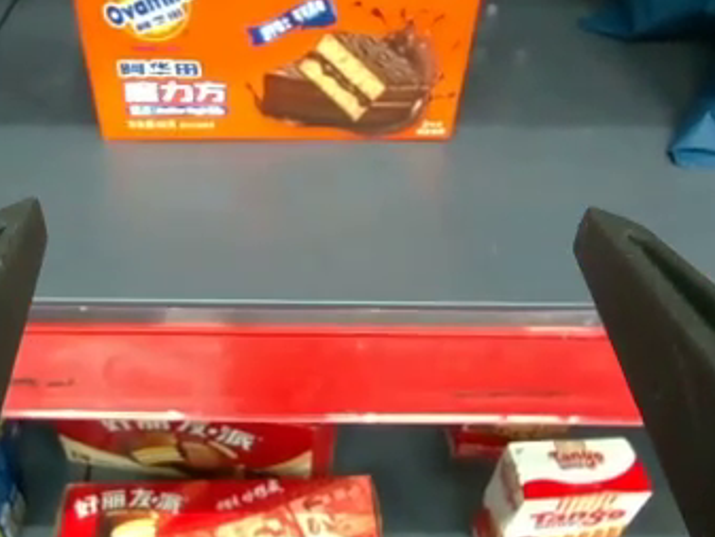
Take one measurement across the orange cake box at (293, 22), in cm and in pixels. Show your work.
Real size ≈ 18.1 cm
Edge pixels: (79, 22), (476, 22)
Apparent size = 476 − 79 = 397 px
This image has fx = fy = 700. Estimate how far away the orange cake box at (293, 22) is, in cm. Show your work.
Distance = focal length × real size ÷ apparent size = 700 × 18.1 ÷ 397 = 31.9 cm
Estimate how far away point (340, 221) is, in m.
0.30
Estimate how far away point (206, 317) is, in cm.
26.2
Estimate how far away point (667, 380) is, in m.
0.10
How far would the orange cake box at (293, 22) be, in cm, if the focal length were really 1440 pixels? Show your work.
Distance = focal length × real size ÷ apparent size = 1440 × 18.1 ÷ 397 = 65.7 cm
